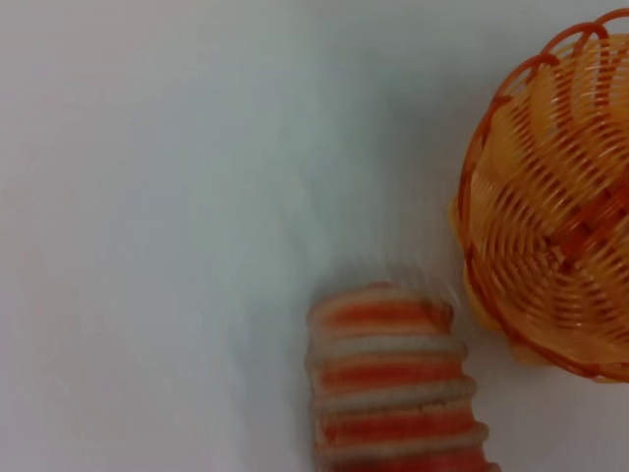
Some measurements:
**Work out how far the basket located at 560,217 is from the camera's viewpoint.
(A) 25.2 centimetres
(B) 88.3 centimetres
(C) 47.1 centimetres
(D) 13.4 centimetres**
A

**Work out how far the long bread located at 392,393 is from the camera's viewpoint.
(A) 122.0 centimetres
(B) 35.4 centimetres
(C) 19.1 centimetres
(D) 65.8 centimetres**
C

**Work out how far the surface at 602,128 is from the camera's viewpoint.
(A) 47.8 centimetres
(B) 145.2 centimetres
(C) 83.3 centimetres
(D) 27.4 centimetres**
D

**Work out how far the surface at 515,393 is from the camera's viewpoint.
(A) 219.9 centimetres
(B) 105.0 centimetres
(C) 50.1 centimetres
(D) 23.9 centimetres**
D

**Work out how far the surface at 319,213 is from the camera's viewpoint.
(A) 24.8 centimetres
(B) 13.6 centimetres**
A

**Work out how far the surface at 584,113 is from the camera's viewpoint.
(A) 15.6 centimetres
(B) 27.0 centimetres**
B

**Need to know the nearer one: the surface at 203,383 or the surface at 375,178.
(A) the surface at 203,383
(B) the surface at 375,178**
A

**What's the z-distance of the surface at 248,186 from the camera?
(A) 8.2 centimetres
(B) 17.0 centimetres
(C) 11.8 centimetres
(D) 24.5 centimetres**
D

